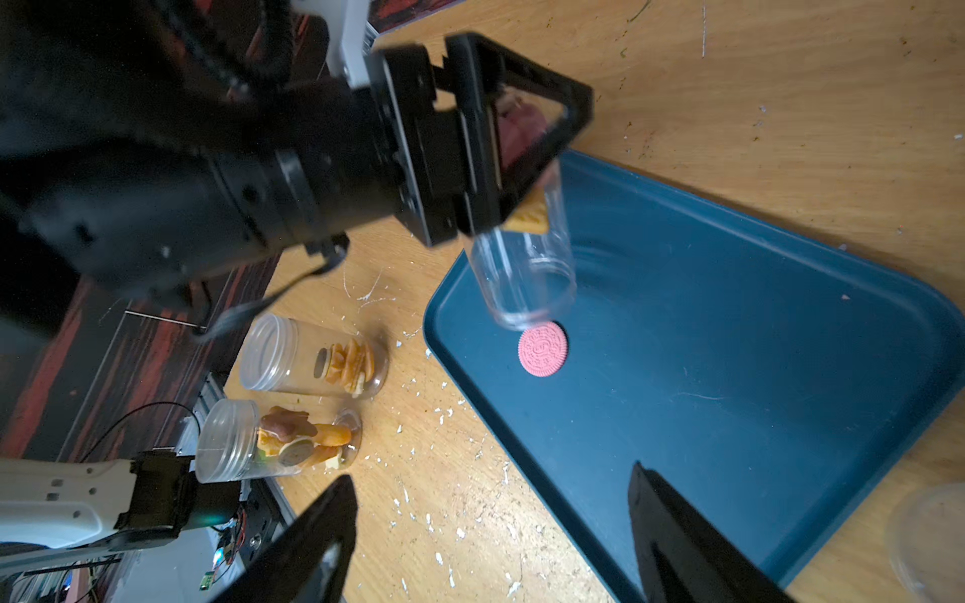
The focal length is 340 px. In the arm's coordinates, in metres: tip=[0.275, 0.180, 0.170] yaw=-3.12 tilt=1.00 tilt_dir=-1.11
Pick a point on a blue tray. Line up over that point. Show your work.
Blue tray: at (762, 367)
Where the gripper would land: (626, 471)
Error right in the picture ≈ 0.083 m
Error up in the picture ≈ 0.053 m
Picture right, in the arm's axes = (cos(yaw), sin(yaw)) = (cos(-3.12), sin(-3.12)) = (-1.000, -0.022)
Picture up, in the arm's axes = (-sin(yaw), cos(yaw)) = (0.022, -1.000)
Move = error right * picture right + error up * picture up = 0.083 * (-1.000, -0.022) + 0.053 * (0.022, -1.000) = (-0.082, -0.055) m
Target = tip + move = (0.275, 0.180) + (-0.082, -0.055) = (0.193, 0.125) m
Distance to move = sqrt((-0.082)^2 + (-0.055)^2) = 0.099 m
Lined up to begin with (within 0.02 m)? 0.099 >= 0.02, so no
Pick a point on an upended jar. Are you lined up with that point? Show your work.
Upended jar: at (299, 357)
Where the gripper would land: (626, 471)
Error right in the picture ≈ -0.250 m
Error up in the picture ≈ 0.082 m
Picture right, in the arm's axes = (cos(yaw), sin(yaw)) = (cos(-3.12), sin(-3.12)) = (-1.000, -0.022)
Picture up, in the arm's axes = (-sin(yaw), cos(yaw)) = (0.022, -1.000)
Move = error right * picture right + error up * picture up = -0.250 * (-1.000, -0.022) + 0.082 * (0.022, -1.000) = (0.252, -0.076) m
Target = tip + move = (0.275, 0.180) + (0.252, -0.076) = (0.527, 0.104) m
Distance to move = sqrt(0.252^2 + (-0.076)^2) = 0.263 m
Lined up (within 0.02 m)? 0.263 >= 0.02, so no
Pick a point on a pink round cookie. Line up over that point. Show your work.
Pink round cookie: at (544, 348)
Where the gripper would land: (626, 471)
Error right in the picture ≈ -0.050 m
Error up in the picture ≈ 0.082 m
Picture right, in the arm's axes = (cos(yaw), sin(yaw)) = (cos(-3.12), sin(-3.12)) = (-1.000, -0.022)
Picture up, in the arm's axes = (-sin(yaw), cos(yaw)) = (0.022, -1.000)
Move = error right * picture right + error up * picture up = -0.050 * (-1.000, -0.022) + 0.082 * (0.022, -1.000) = (0.052, -0.081) m
Target = tip + move = (0.275, 0.180) + (0.052, -0.081) = (0.327, 0.099) m
Distance to move = sqrt(0.052^2 + (-0.081)^2) = 0.096 m
Lined up to begin with (within 0.02 m)? 0.096 >= 0.02, so no
